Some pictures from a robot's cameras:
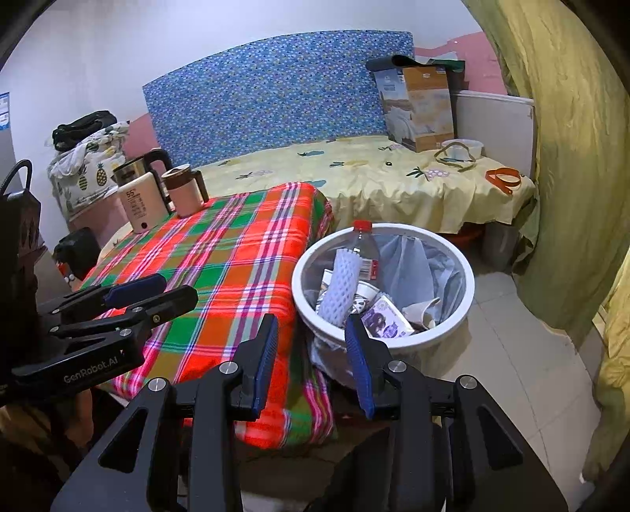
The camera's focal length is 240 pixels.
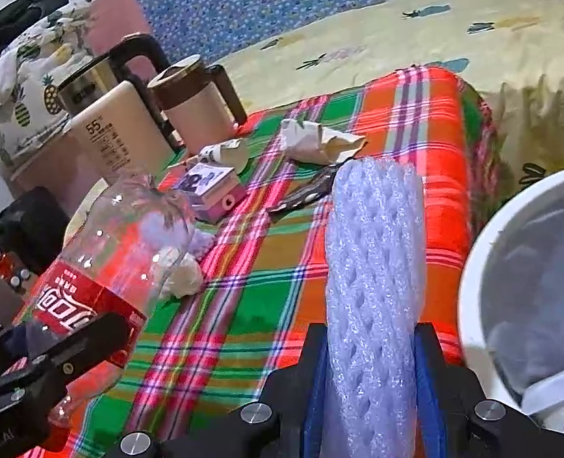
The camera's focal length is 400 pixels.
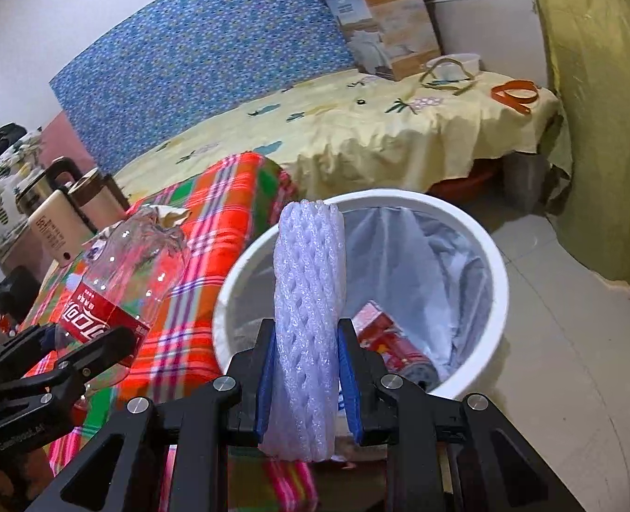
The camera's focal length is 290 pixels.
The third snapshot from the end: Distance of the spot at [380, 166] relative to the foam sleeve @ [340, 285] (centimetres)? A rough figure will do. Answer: About 78 centimeters.
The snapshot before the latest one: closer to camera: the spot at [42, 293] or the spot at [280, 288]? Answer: The spot at [42, 293] is in front.
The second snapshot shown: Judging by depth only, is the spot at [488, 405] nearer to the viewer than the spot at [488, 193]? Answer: Yep.
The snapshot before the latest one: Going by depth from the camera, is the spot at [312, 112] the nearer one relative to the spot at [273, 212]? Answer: Nope.
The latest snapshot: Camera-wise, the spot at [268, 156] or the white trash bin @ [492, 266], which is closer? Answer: Looks like the white trash bin @ [492, 266].
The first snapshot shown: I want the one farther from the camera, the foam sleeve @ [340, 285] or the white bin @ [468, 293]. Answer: The foam sleeve, it's more distant.
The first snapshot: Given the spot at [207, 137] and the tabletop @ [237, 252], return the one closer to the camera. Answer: The tabletop @ [237, 252], I think.
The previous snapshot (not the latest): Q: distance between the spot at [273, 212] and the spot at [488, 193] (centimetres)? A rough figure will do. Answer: Straight line: 23 centimeters.
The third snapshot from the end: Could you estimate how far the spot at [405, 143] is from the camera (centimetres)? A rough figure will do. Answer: Looks like 124 centimeters.
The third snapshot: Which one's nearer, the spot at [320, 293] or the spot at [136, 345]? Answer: The closer one is the spot at [320, 293].
